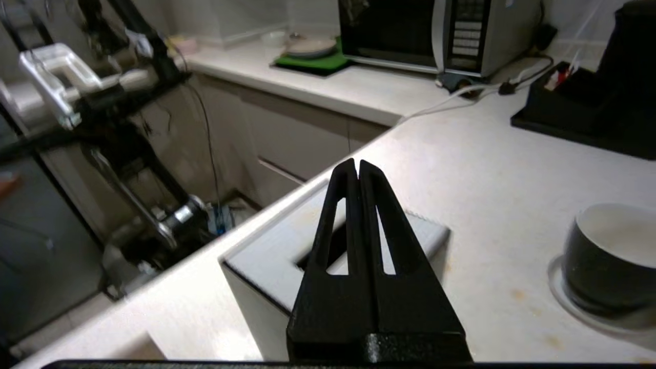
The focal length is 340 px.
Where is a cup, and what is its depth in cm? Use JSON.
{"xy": [610, 261], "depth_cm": 30.2}
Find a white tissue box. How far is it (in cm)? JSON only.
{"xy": [277, 256], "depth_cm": 25.4}
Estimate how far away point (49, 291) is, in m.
1.42
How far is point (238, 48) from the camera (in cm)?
154.9
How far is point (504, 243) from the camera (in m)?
0.45
